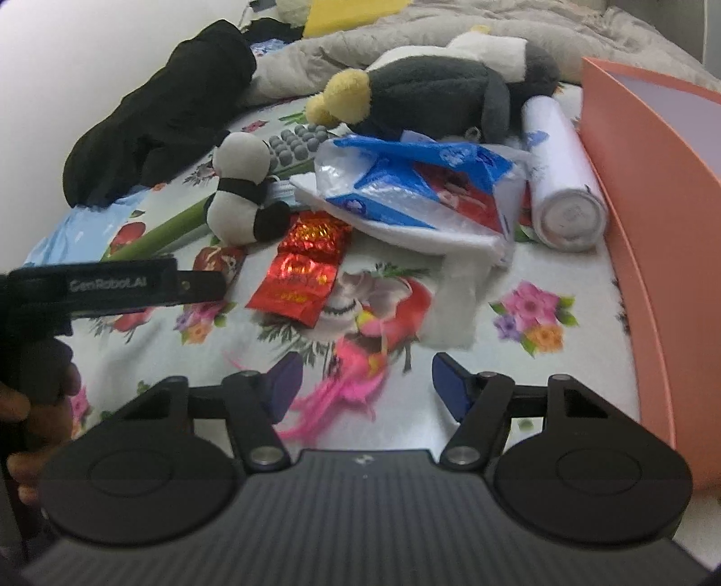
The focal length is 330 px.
1. Camera-to-surface at column 180, row 30 range? No need to be exact.
1.26 m.
2. Do you think the surface at column 313, row 61 or the surface at column 228, row 287 is closer to the camera?
The surface at column 228, row 287.
3. Guess how far the surface at column 541, row 208 is from the lens. No need to be exact.
0.21 m.
4. Let me know the depth of the surface at column 242, row 46. No need to be exact.
0.50 m.
